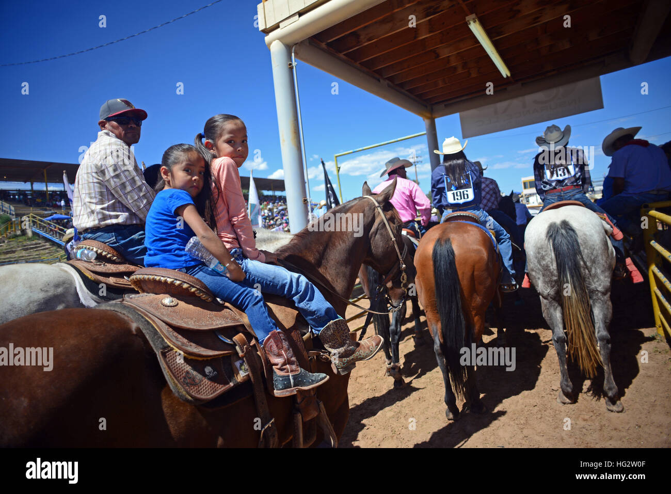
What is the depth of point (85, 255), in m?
2.791
